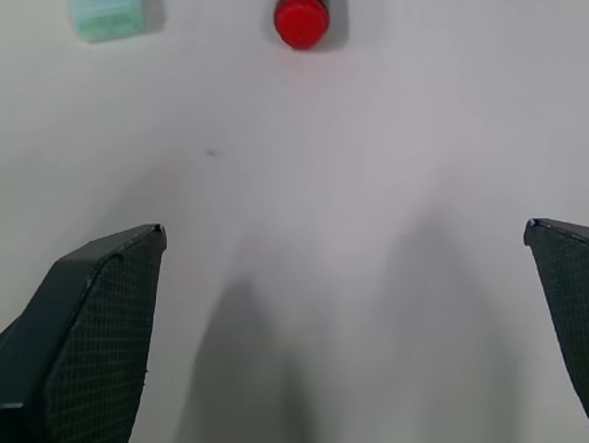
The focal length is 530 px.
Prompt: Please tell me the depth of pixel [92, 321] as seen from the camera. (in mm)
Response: Depth: 68mm.

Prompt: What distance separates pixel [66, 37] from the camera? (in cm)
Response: I'd estimate 18.2cm.

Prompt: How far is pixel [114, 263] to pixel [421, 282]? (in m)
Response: Roughly 0.077m in a straight line.

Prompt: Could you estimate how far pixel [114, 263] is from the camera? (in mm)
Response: The camera is 77mm from pixel [114, 263].

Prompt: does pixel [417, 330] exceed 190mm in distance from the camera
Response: No.

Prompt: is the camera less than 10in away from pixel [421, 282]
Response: Yes.

